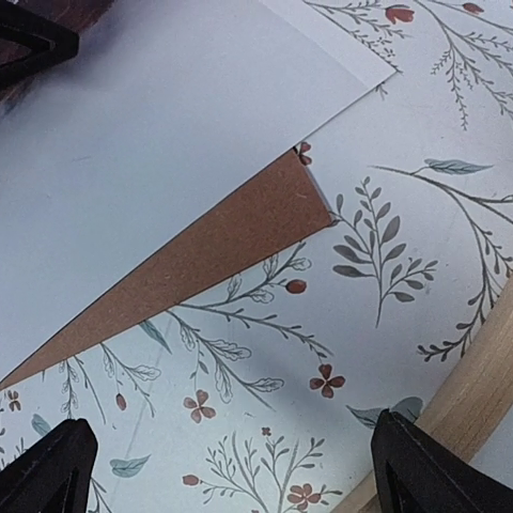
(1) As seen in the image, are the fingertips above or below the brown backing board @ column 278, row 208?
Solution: Below
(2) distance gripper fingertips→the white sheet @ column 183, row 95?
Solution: 16.1 cm
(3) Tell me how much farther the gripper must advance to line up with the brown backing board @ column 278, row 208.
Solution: 7.9 cm
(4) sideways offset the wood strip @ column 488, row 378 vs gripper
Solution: Right by 8.0 cm
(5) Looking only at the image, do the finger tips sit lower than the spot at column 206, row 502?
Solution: No
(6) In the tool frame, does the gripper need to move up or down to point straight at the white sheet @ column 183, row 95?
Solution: Up
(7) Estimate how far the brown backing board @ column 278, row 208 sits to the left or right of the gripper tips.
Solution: Right by 2.0 cm
